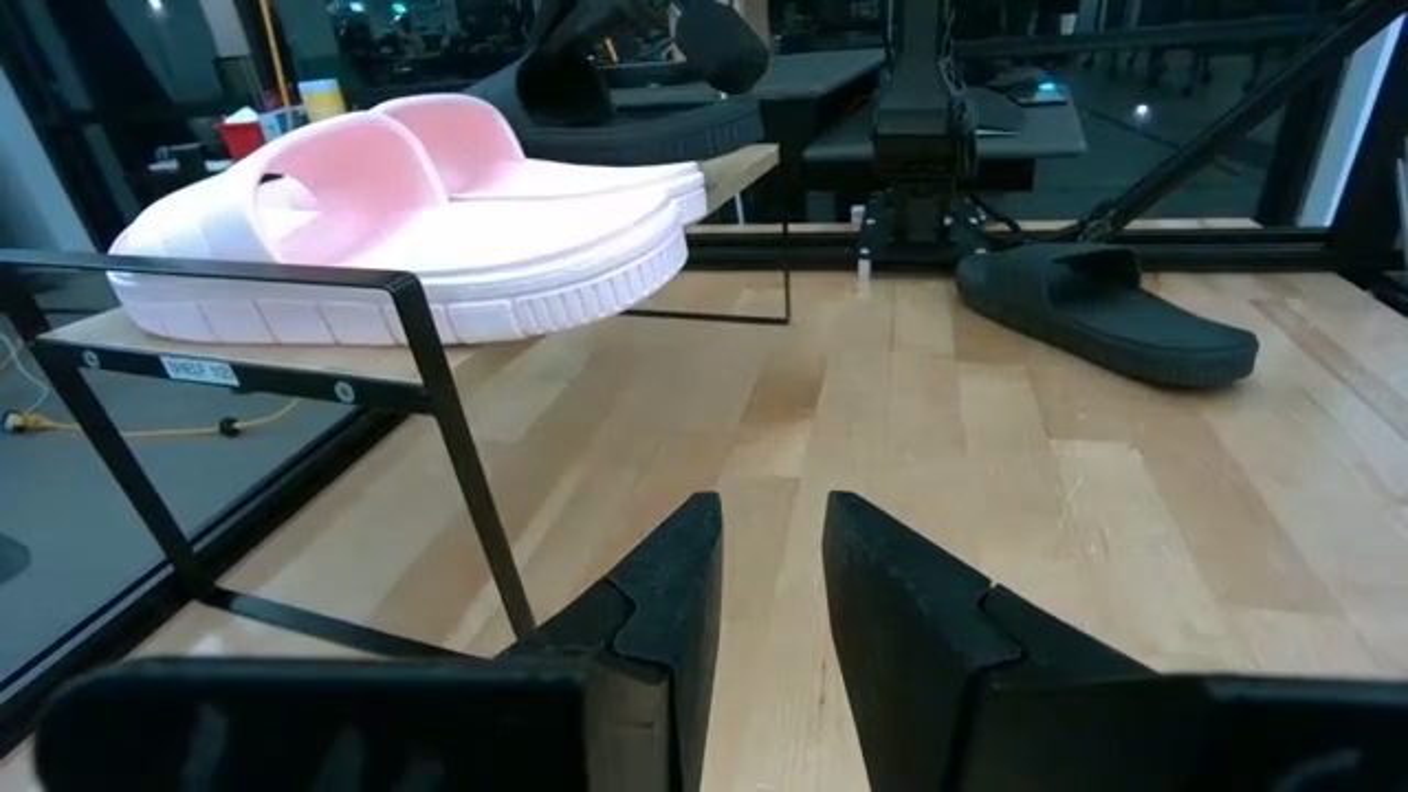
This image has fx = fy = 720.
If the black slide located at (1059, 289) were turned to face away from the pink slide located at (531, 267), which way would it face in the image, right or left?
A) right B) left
A

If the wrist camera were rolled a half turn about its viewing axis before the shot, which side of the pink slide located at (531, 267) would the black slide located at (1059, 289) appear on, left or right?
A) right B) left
B

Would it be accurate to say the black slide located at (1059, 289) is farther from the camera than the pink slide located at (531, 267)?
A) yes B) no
A

